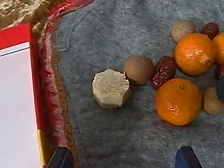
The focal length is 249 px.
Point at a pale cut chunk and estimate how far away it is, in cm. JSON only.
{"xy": [111, 88], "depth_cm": 18.5}
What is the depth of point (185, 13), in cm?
23.9
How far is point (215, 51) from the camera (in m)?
0.193
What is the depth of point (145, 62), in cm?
19.5
